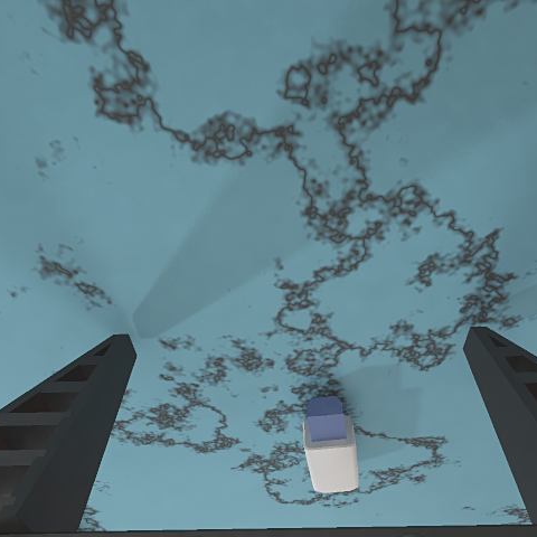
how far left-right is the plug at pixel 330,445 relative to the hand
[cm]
1.1 cm right

